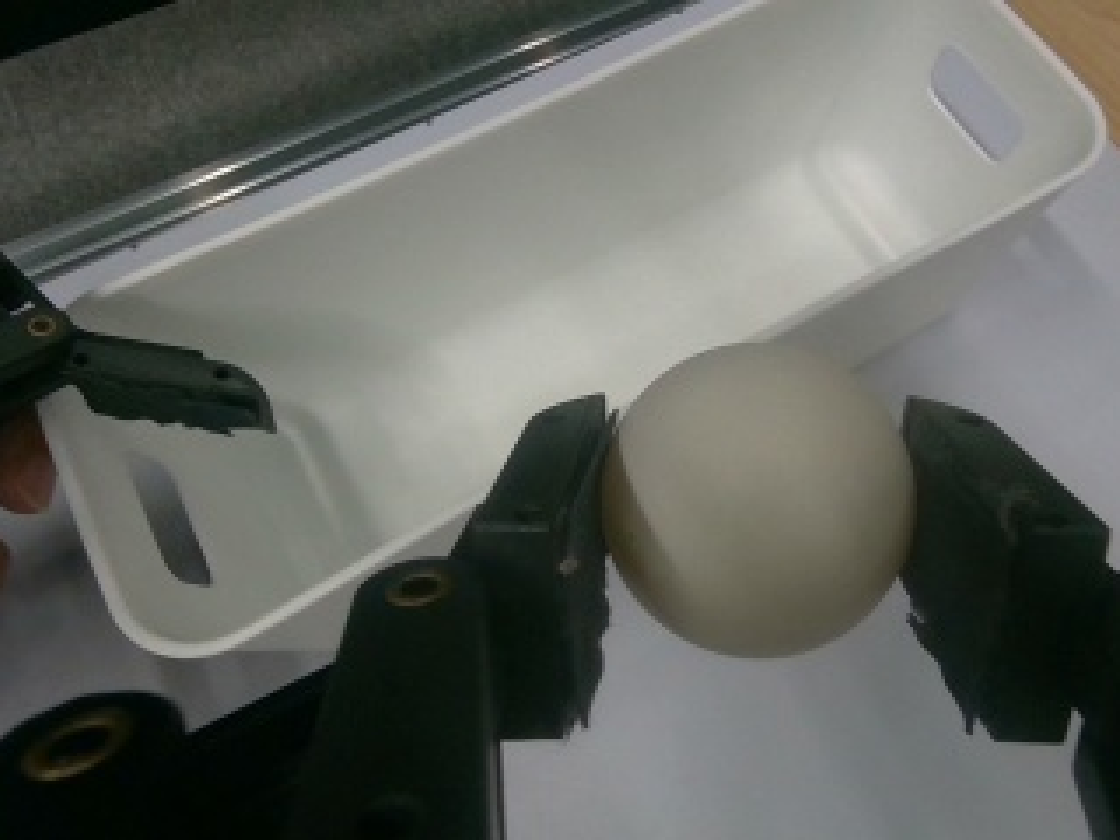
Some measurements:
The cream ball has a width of 3.8 centimetres.
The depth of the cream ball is 8.8 centimetres.
